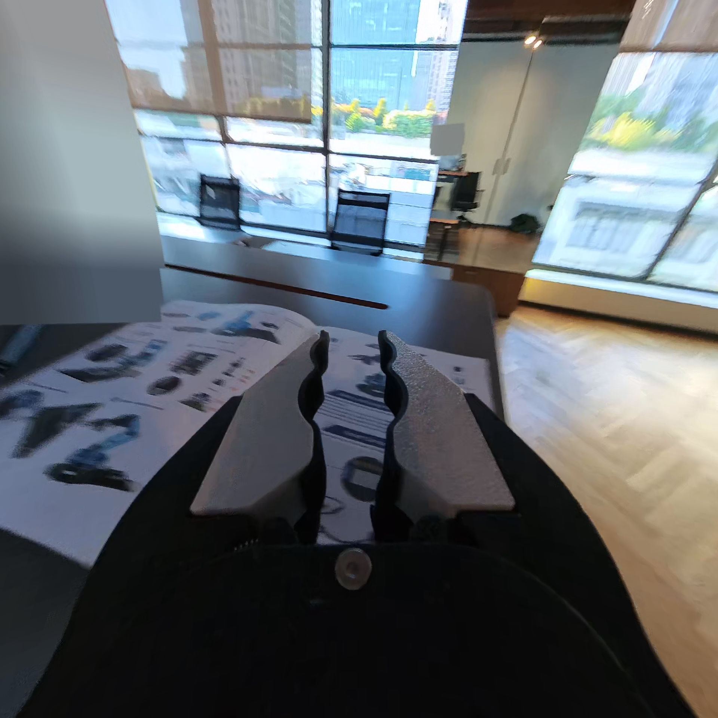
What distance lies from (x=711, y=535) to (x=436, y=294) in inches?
70.34

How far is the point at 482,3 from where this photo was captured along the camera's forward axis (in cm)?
197.4

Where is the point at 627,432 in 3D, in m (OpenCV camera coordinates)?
(1.548, 0.424, 1.738)

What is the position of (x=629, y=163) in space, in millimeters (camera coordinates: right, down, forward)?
(2290, -1653, 2553)

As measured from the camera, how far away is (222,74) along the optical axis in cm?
304.6

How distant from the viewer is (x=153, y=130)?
3539mm

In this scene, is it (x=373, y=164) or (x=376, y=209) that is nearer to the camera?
(x=376, y=209)

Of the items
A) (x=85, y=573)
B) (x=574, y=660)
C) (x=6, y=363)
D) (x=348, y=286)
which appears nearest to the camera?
(x=574, y=660)

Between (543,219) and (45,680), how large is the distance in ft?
9.936

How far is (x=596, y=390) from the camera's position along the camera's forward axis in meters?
2.047

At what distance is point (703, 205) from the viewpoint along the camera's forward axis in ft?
8.414

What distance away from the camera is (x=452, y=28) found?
2.443 m

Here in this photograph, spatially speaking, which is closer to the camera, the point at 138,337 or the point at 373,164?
the point at 138,337

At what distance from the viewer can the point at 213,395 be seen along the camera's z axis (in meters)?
0.253

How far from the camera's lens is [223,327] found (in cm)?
34.6

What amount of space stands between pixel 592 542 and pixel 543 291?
3497 millimetres

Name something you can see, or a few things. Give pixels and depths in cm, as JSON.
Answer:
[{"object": "open white illustrated booklet", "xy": [155, 373], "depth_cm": 27.6}, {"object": "dark table", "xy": [427, 307], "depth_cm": 46.2}]

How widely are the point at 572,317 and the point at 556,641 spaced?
12.072 feet
